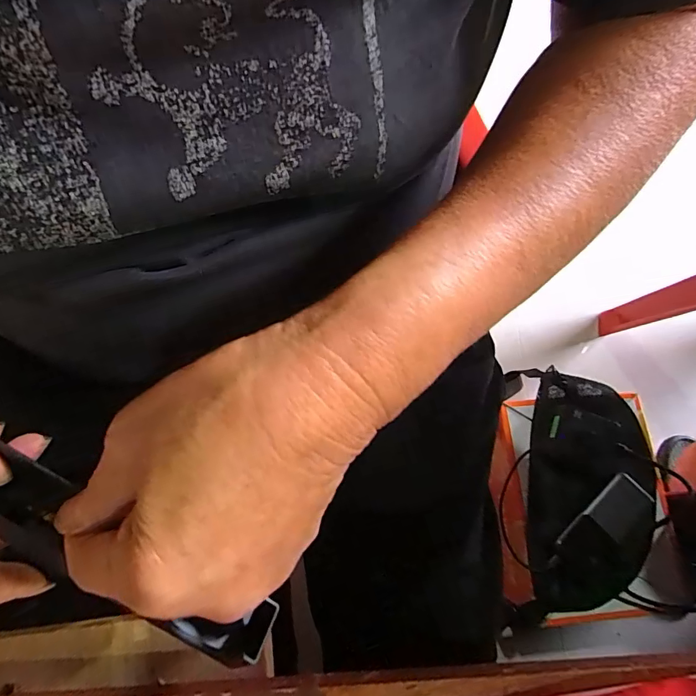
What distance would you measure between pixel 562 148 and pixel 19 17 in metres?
0.17

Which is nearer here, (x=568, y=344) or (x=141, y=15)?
(x=141, y=15)

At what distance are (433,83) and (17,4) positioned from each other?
130 millimetres

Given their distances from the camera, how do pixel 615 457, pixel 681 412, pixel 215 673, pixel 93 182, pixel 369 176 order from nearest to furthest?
pixel 93 182, pixel 369 176, pixel 215 673, pixel 615 457, pixel 681 412

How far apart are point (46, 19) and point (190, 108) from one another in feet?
0.13

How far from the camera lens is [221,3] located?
11.9 centimetres

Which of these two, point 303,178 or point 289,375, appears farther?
point 303,178

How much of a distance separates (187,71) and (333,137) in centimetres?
5.2

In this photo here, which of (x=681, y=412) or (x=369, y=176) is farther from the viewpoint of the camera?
(x=681, y=412)

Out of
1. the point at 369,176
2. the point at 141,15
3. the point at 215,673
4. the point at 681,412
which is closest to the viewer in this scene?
the point at 141,15

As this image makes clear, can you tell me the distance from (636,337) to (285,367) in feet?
2.85

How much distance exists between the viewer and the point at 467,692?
206 mm

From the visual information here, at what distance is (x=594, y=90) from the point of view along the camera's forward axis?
0.533 feet

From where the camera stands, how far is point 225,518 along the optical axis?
0.13m

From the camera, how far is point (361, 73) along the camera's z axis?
0.15m

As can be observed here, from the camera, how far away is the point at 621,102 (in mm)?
161

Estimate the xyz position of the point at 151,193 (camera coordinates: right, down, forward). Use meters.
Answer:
(-0.069, -0.054, 0.154)

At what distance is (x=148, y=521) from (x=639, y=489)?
1.953ft

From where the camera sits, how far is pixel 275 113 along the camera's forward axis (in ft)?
0.49

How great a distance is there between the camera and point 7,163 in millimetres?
136

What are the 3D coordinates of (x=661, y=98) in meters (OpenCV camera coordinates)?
(0.115, -0.092, 0.162)

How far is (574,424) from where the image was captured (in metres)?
0.57

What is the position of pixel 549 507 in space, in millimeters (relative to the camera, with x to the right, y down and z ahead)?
(255, 202, 557)
